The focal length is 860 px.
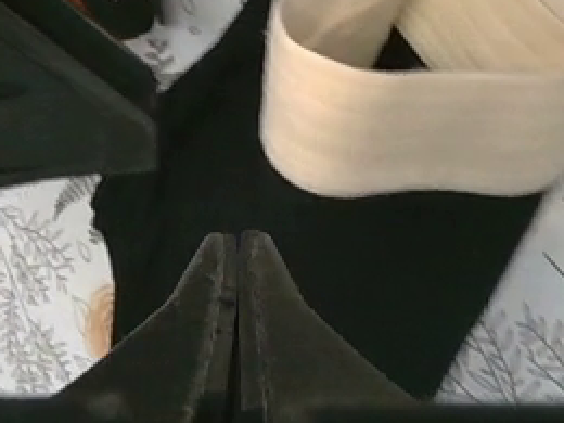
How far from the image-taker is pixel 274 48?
0.182 meters

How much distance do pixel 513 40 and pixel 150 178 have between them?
5.15 inches

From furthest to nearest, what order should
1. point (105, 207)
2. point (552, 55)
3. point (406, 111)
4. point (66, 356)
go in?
point (66, 356) > point (105, 207) > point (552, 55) > point (406, 111)

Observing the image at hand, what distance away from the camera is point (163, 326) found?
3.95 inches

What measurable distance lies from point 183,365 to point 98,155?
121mm

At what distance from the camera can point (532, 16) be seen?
21.0 cm

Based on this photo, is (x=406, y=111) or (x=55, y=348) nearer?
(x=406, y=111)

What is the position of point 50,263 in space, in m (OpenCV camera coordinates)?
(-0.095, 0.021, 0.348)

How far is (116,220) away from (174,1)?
80 millimetres

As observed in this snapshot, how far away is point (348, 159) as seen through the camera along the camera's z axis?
0.609ft

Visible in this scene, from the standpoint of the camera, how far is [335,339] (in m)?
0.098

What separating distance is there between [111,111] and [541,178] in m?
0.104

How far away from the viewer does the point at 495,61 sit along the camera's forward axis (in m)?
0.216

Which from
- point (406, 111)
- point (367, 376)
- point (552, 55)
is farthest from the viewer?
point (552, 55)

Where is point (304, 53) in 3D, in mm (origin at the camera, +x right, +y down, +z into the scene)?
(5, -33, 174)

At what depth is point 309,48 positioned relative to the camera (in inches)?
7.52

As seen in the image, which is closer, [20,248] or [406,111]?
[406,111]

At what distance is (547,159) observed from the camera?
0.668 ft

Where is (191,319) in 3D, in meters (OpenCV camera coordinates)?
(-0.011, 0.013, 0.103)

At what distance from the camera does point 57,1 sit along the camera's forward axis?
0.700 ft

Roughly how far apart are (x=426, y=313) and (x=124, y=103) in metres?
0.106

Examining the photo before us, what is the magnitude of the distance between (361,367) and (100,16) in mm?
206
